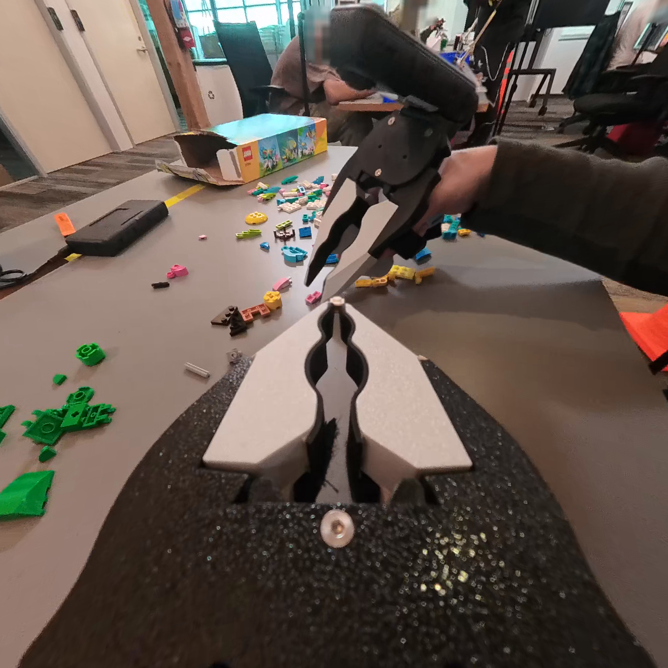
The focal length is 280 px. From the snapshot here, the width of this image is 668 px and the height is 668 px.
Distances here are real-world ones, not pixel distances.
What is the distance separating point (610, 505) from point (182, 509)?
7.98 inches

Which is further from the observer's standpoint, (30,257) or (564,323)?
(30,257)

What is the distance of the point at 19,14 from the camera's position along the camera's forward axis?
2.58m

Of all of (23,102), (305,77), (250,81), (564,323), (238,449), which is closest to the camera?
(238,449)

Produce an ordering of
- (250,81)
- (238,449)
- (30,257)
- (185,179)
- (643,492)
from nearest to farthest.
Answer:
(238,449), (643,492), (30,257), (185,179), (250,81)

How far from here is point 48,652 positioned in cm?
4.0

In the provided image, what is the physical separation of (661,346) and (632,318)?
0.16 m

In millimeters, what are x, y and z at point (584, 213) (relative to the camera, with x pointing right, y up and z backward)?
(209, 101, -234)

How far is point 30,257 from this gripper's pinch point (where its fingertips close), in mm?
437

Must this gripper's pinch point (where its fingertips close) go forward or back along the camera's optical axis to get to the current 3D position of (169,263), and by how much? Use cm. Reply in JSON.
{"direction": "forward", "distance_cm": 17.8}

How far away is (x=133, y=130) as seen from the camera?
3.67m

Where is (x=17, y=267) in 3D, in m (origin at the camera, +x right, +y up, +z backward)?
(-0.377, 0.079, -0.334)

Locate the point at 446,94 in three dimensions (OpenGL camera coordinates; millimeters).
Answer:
(74, 158, -184)

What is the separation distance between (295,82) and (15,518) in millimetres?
2216

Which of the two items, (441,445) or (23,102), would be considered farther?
(23,102)

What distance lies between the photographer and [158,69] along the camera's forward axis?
12.538ft

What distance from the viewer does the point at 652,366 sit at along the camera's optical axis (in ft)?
2.64

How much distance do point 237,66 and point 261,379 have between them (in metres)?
2.52

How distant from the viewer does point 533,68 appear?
4.19 metres

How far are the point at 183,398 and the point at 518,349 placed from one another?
0.844ft

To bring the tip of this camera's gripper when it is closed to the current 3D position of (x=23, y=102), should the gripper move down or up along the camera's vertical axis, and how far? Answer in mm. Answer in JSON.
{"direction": "up", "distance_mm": 2220}

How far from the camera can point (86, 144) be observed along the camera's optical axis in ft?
10.67

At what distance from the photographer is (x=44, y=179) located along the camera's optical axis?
9.369 feet

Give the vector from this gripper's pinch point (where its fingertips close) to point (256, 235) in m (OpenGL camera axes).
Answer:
(-0.104, 0.116, -0.221)

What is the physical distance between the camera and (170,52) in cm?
263.7

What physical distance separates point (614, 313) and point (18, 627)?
1.399 ft

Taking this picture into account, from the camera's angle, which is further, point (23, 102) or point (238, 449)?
point (23, 102)
